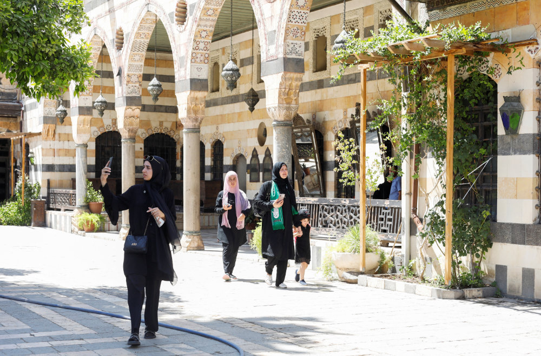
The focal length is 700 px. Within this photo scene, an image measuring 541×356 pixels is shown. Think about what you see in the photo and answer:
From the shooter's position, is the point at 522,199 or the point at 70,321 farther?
the point at 522,199

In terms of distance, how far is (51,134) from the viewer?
22.2 meters

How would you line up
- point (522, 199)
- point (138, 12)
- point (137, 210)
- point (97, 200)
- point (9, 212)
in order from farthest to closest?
point (9, 212) > point (97, 200) > point (138, 12) > point (522, 199) > point (137, 210)

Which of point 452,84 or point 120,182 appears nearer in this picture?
point 452,84

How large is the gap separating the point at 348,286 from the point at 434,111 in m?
2.64

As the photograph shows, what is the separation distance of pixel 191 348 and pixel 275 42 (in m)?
6.83

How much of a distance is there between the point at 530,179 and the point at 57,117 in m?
17.1

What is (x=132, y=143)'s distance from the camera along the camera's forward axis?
1692cm

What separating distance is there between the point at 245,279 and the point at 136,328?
15.5 feet

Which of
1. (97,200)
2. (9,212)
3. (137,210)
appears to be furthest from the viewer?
(9,212)

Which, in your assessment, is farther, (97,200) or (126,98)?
(97,200)

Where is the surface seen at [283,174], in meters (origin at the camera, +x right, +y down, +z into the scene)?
(0.17, -0.05, 9.49)

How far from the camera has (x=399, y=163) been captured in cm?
945

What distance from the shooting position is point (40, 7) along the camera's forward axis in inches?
394

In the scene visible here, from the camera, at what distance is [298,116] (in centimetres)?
1623

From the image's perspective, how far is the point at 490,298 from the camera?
8.48m

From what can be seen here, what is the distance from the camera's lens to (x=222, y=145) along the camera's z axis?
20.5 metres

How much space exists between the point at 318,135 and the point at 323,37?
89.0 inches

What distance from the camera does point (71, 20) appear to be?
10891 mm

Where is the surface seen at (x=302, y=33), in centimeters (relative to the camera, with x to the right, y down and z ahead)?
(52, -236, 1143)

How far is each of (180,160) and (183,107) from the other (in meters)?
8.88

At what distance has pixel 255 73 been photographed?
18.5 metres

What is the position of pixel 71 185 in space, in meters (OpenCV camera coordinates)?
(-6.37, 0.23, 22.50)
